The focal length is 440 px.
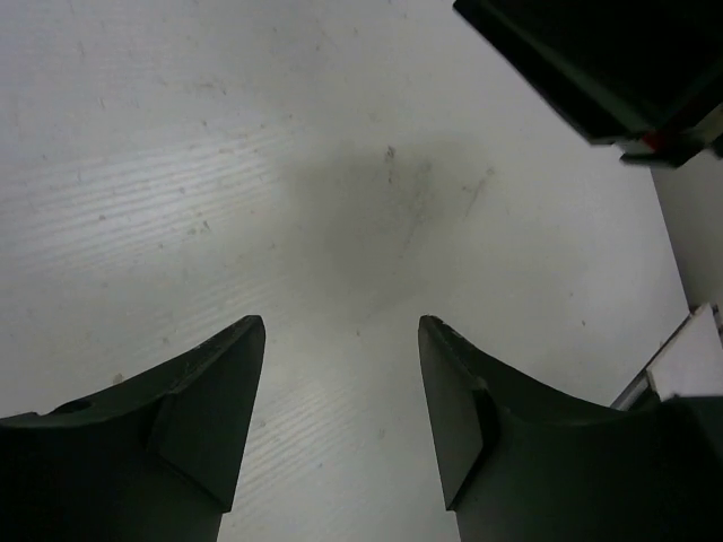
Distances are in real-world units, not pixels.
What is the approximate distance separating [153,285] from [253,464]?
3.87 inches

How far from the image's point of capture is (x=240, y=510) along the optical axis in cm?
20.7

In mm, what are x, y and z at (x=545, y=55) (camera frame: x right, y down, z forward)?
(58, -67, 132)

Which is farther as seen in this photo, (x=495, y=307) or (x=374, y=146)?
(x=495, y=307)

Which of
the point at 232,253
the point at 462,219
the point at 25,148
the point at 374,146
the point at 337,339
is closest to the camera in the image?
the point at 25,148

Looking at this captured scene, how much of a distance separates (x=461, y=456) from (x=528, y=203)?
308 mm

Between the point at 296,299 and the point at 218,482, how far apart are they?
0.136 m

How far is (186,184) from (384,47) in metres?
0.166

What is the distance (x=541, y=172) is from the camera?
37.5 centimetres

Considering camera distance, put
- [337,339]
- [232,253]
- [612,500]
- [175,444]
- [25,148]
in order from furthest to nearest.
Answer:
[337,339] > [232,253] > [25,148] > [175,444] > [612,500]

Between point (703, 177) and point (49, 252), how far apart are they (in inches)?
24.78

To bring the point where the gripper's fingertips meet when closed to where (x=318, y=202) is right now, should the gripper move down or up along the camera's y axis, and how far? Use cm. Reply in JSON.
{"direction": "up", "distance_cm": 5.8}

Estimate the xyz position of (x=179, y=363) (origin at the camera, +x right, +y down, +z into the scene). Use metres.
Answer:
(-0.040, 0.020, 0.101)

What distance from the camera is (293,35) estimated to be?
0.817ft

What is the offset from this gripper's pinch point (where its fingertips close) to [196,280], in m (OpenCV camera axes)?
(-0.069, -0.015, 0.057)

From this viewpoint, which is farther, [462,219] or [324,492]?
[462,219]

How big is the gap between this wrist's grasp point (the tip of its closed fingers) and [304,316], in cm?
8.9

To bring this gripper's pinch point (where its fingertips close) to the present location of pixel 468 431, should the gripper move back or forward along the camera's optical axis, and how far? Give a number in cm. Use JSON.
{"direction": "back", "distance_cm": 6.3}

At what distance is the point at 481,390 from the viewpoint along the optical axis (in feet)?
0.271

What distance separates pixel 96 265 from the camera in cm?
18.4

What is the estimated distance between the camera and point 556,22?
0.420 ft

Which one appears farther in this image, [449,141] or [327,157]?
[449,141]

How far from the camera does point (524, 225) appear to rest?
354 mm

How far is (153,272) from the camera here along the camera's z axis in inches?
7.72

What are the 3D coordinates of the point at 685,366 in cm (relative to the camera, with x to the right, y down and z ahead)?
(36.8, 9.9, 48.3)

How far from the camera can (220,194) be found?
0.217 meters

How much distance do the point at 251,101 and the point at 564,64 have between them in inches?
6.18
